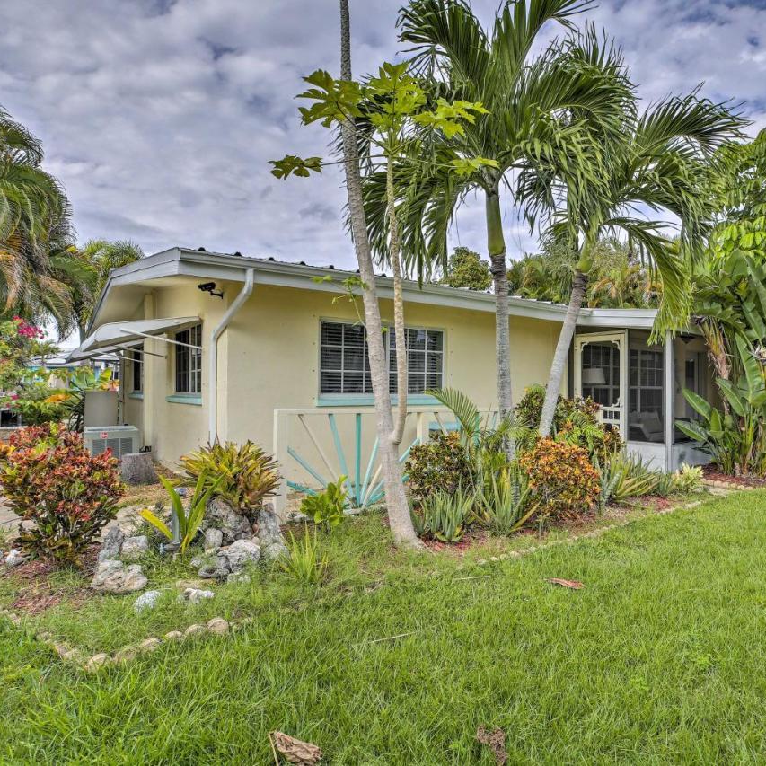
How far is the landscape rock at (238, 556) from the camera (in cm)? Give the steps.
Edge pixels: (222, 564), (259, 545)
Real size ≈ 32.1 cm
Size in the image = √((259 − 222)² + (564 − 545)²) = 42 px
Focal length ≈ 530 px
Depth = focal length × real size ÷ size in the image = 530 × 32.1 ÷ 42 = 405.1 cm
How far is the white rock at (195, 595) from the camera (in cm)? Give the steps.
Edge pixels: (180, 593), (213, 597)
Real size ≈ 22.5 cm
Size in the image = √((213 − 180)² + (597 − 593)²) = 33 px
Depth = focal length × real size ÷ size in the image = 530 × 22.5 ÷ 33 = 361.4 cm
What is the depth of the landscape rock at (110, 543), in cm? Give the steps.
Edge pixels: (117, 524), (107, 560)
Real size ≈ 29.4 cm
Size in the image = √((117 − 107)² + (560 − 524)²) = 37 px
Depth = focal length × real size ÷ size in the image = 530 × 29.4 ÷ 37 = 421.1 cm
